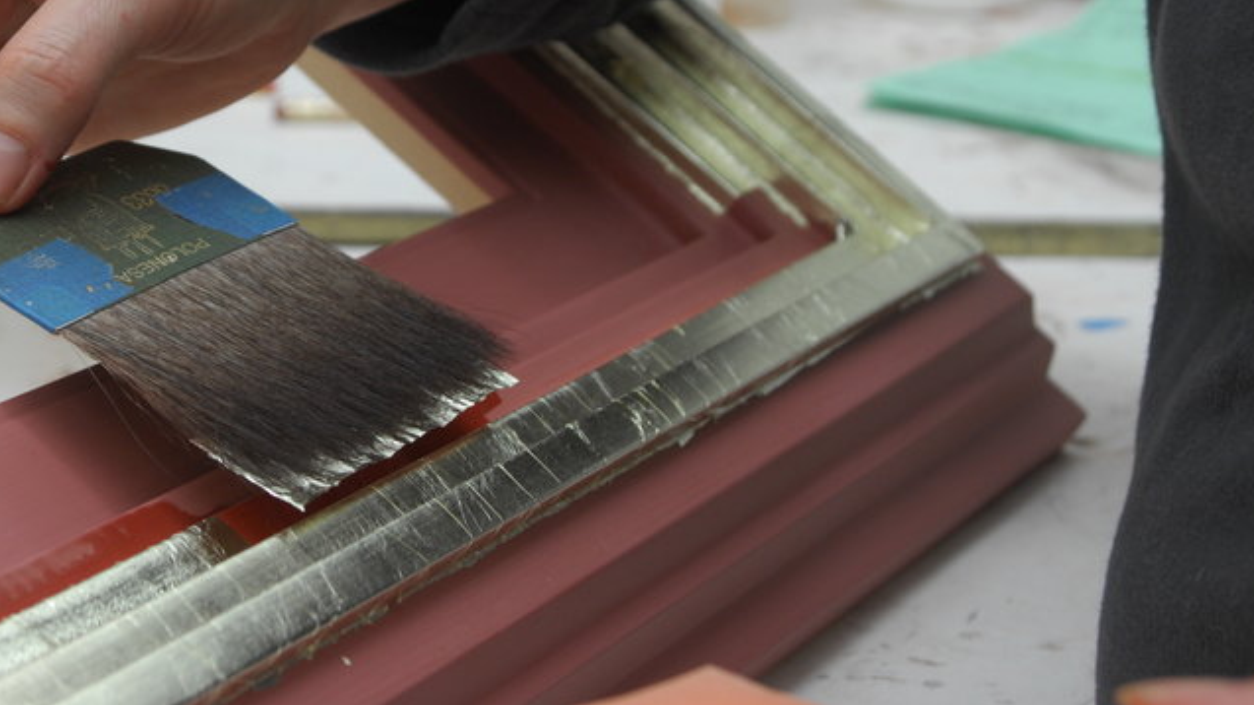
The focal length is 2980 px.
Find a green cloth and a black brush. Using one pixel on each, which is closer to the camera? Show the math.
Green cloth: pixel (1058, 71), depth ≈ 110.2 cm
Black brush: pixel (227, 318), depth ≈ 57.3 cm
Comparison: 57.3 < 110.2
Closer to the camera: black brush
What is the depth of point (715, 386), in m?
0.64
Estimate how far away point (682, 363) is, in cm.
63.5
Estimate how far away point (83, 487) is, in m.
0.57
